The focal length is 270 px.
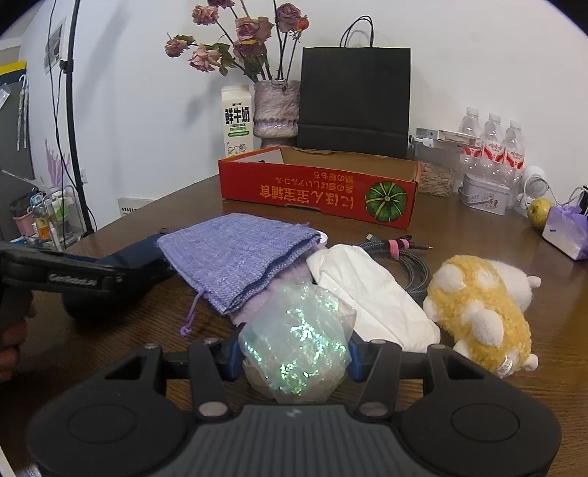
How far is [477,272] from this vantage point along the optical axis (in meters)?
0.160

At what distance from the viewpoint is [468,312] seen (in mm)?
148

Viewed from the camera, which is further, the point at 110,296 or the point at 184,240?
the point at 184,240

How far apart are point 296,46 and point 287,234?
667 mm

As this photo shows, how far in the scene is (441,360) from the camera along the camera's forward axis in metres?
0.075

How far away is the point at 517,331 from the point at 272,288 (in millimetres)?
163

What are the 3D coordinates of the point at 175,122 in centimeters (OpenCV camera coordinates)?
(-42.1, -50.3, 80.1)

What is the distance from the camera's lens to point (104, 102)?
0.857 metres

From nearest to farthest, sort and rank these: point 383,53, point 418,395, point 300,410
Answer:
1. point 300,410
2. point 418,395
3. point 383,53

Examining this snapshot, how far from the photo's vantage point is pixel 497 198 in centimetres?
45.1

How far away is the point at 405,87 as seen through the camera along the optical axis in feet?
1.421

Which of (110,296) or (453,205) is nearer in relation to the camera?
(110,296)

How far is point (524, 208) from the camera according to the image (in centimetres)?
47.9

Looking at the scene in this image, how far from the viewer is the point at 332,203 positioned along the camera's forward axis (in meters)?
0.383

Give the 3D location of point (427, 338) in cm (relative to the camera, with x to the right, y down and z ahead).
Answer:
(8.8, 4.9, 16.1)

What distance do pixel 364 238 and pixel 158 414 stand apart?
0.316m

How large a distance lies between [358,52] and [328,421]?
0.639 metres
